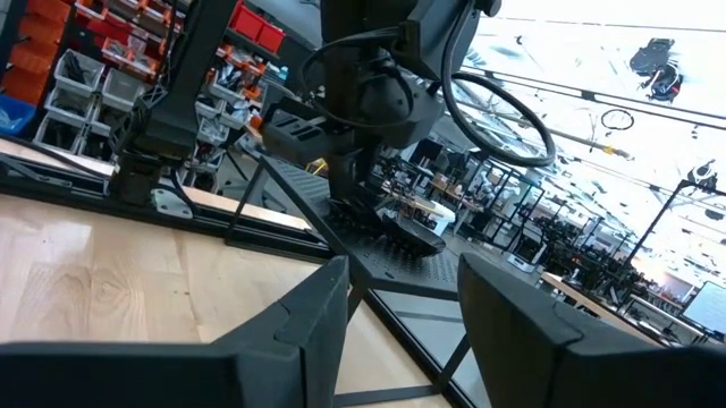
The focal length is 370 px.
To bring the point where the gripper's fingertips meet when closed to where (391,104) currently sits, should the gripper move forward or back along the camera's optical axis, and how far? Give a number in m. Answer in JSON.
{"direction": "forward", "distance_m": 0.206}

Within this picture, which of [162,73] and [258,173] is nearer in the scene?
[162,73]

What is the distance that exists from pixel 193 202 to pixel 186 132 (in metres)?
0.131

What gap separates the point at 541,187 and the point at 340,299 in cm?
509.9

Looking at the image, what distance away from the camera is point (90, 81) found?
73.24 inches

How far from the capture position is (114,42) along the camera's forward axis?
5.970ft

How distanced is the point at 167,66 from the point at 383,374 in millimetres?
486

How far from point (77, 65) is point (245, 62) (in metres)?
0.816

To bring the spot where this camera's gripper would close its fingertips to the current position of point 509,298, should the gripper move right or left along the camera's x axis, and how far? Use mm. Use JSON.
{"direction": "right", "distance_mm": 19}

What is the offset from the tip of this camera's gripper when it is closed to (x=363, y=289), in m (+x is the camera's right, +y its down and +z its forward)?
(-0.012, 0.054, 0.211)

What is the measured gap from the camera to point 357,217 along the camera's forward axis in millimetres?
433

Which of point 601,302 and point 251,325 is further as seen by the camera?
point 601,302

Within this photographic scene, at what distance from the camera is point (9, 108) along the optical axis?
1.762 meters

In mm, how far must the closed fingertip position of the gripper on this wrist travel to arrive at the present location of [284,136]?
225

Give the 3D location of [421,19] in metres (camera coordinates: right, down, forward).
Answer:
(0.036, -0.119, 0.233)

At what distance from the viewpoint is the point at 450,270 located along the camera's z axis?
1.510 ft

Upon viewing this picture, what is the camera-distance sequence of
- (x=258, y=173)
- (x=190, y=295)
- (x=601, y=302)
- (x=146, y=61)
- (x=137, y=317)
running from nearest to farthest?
(x=137, y=317) < (x=190, y=295) < (x=258, y=173) < (x=146, y=61) < (x=601, y=302)

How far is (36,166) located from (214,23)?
0.295m

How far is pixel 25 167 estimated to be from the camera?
0.451 metres

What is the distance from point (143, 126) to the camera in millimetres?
461

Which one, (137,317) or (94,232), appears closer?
(137,317)

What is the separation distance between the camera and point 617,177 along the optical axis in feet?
13.810

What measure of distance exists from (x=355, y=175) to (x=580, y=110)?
15.051 feet

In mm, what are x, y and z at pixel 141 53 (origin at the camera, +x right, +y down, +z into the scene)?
(-1136, -774, 1852)

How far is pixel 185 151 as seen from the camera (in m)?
0.502

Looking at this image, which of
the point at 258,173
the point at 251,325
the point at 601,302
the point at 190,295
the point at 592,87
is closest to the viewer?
the point at 251,325

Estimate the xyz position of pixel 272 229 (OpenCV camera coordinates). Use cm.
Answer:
(-17.0, 4.4, 67.8)
